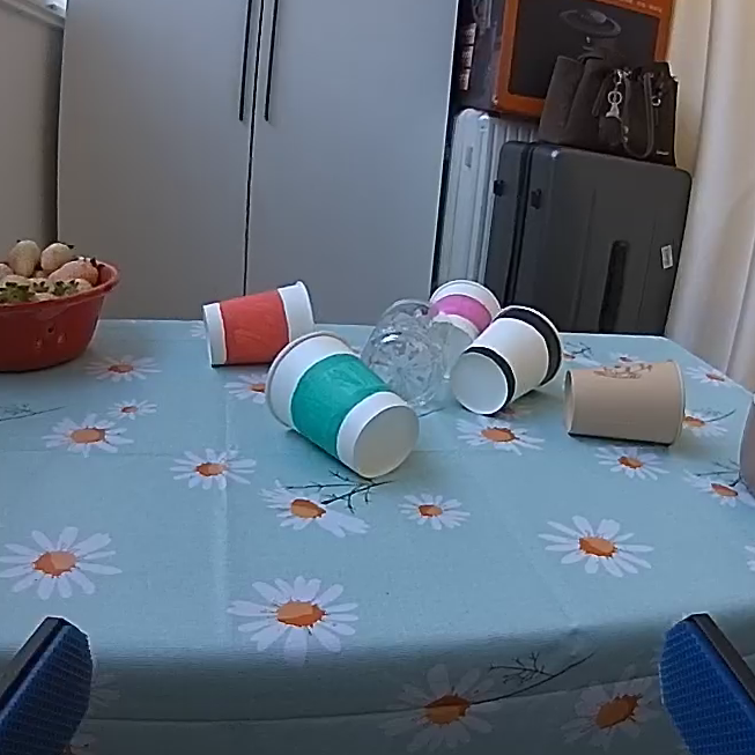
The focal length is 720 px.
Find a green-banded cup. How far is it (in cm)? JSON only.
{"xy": [340, 406], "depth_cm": 45.5}
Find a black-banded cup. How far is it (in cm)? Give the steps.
Position in the image: (508, 360)
Opposite edges: (477, 336), (532, 391)
Apparent size = √((532 - 477)² + (391 - 336)²) = 78 px
Actual size ≈ 6.4 cm
Depth = focal length × actual size / apparent size = 720 × 6.4 / 78 = 59.1 cm
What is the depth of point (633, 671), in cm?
35.7
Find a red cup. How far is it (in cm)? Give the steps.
Position in the image: (259, 322)
Opposite edges: (208, 342), (314, 317)
Apparent size = √((314 - 208)² + (342 - 317)²) = 109 px
Actual size ≈ 9.6 cm
Depth = focal length × actual size / apparent size = 720 × 9.6 / 109 = 63.4 cm
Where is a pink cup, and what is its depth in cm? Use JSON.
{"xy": [461, 302], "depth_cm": 67.1}
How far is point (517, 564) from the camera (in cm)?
39.0
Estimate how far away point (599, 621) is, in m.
0.347
